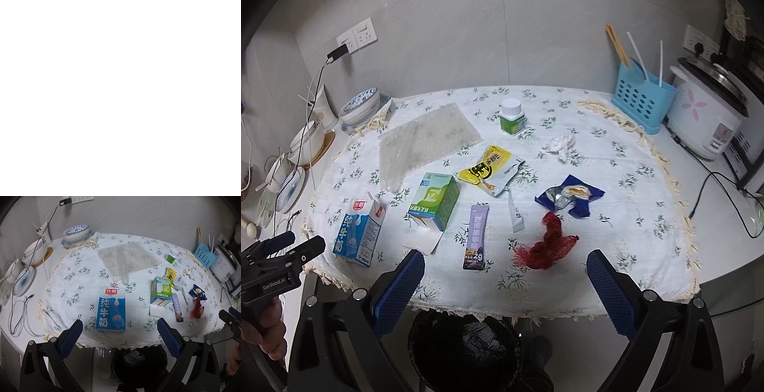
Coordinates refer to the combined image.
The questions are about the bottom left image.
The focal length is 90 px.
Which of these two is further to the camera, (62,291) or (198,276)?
(198,276)

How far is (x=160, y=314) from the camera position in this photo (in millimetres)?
250

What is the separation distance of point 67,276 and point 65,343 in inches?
11.80

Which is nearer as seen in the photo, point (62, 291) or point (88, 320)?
point (88, 320)

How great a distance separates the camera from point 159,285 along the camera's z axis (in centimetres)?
24.4

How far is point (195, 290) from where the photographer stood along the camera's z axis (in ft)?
0.95

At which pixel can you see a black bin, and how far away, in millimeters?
[135,365], 526 millimeters

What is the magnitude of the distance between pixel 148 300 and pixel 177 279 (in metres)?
0.17

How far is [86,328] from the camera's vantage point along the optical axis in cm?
22.0

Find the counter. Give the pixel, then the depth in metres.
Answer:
[72,286], 0.282 metres

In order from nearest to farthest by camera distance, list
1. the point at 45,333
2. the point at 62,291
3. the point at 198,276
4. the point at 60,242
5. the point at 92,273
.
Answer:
1. the point at 45,333
2. the point at 62,291
3. the point at 92,273
4. the point at 198,276
5. the point at 60,242

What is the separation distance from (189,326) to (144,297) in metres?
0.19

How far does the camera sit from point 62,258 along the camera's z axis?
0.35 m

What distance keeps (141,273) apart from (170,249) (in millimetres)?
315

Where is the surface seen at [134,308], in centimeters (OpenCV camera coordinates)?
(4.3, 3.8, 25.8)

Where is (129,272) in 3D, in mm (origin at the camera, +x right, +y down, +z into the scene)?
(35, -81, 324)

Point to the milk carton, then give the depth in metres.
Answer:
(111, 310), 0.210 metres

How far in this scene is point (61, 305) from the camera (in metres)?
0.24

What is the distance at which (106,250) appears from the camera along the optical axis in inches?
15.06

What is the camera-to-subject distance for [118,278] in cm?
30.7
